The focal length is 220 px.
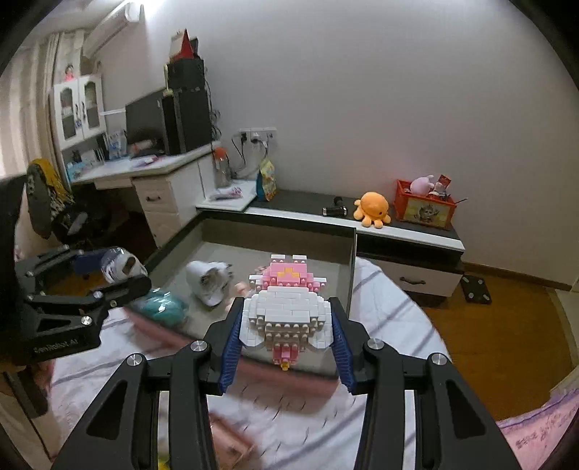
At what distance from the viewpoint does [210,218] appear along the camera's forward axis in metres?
0.390

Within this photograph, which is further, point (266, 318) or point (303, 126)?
point (303, 126)

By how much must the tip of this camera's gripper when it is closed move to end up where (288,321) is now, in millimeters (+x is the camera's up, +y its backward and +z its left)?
(4, 33, -1)

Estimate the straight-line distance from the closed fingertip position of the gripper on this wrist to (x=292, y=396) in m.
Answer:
0.127

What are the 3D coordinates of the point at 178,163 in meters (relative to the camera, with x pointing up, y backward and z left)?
(0.420, -0.963, 0.527)

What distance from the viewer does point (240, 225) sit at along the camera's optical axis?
1.242ft

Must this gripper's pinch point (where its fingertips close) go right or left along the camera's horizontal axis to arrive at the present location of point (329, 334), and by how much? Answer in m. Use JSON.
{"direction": "right", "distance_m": 0.020}

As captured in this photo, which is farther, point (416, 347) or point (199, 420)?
point (416, 347)

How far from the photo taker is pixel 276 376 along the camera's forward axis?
0.181 meters

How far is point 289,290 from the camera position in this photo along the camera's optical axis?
112 mm

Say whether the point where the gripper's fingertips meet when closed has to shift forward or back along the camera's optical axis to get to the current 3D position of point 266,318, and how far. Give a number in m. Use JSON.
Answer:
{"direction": "back", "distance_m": 0.032}

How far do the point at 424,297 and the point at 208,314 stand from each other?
1.256 m

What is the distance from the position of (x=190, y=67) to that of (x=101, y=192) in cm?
131.3

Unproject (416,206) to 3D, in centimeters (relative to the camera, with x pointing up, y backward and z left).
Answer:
(20.8, -96.8, -66.3)

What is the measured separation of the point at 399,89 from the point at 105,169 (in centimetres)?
201.1

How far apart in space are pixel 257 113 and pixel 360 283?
1.199 meters

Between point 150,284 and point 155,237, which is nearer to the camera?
point 150,284

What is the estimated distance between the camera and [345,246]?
34.0 centimetres

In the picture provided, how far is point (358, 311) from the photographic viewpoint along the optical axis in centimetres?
26.9

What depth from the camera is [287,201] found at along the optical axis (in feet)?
4.027

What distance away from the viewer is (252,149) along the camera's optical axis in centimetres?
125.5

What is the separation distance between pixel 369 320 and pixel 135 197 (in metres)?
2.399

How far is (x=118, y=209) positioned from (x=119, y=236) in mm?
368

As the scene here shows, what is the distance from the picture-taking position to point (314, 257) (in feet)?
1.165

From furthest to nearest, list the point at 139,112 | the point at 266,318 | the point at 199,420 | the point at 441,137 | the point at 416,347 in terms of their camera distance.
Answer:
the point at 139,112, the point at 441,137, the point at 416,347, the point at 266,318, the point at 199,420

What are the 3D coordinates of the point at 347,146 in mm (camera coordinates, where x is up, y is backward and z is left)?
(555, -1106, -348)

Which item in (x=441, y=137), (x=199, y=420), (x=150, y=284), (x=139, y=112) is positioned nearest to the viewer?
(x=199, y=420)
